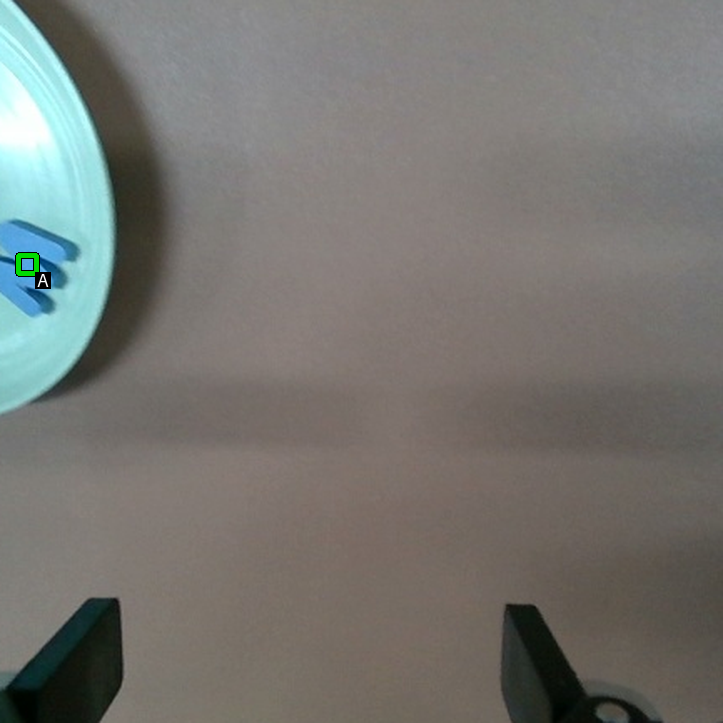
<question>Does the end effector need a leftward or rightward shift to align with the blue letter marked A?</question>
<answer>left</answer>
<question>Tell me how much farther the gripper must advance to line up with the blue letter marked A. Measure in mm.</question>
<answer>127</answer>
